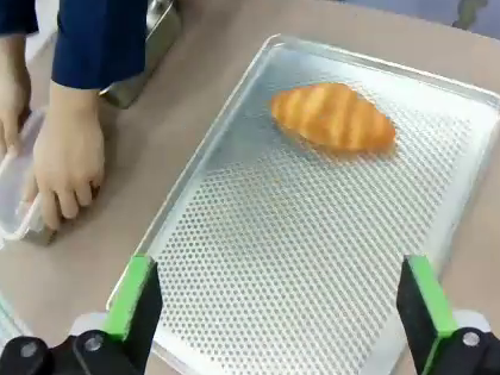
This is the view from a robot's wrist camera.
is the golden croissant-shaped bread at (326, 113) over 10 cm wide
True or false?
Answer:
False
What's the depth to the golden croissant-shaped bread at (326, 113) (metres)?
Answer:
0.434 m
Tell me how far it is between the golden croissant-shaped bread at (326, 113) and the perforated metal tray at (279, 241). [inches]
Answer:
5.5 in
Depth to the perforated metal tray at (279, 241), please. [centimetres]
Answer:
43.8 cm
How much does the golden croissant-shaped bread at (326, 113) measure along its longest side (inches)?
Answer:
4.9 in
